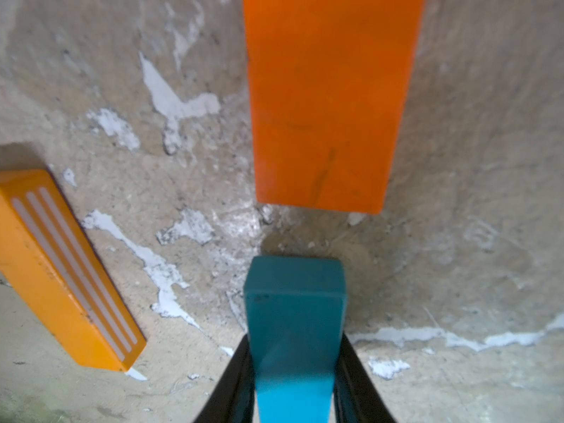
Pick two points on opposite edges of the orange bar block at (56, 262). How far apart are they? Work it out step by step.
Actual span ≈ 3.3 cm
Opposite edges: (19, 294), (86, 238)
Span in pixels = √((86 − 19)² + (294 − 238)²) = 87 px
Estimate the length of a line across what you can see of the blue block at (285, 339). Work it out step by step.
Actual span ≈ 2.8 cm
Opposite edges: (249, 339), (340, 339)
Span in pixels = 340 − 249 = 91 px
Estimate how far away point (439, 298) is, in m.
0.078
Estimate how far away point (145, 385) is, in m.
0.143
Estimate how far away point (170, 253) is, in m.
0.089
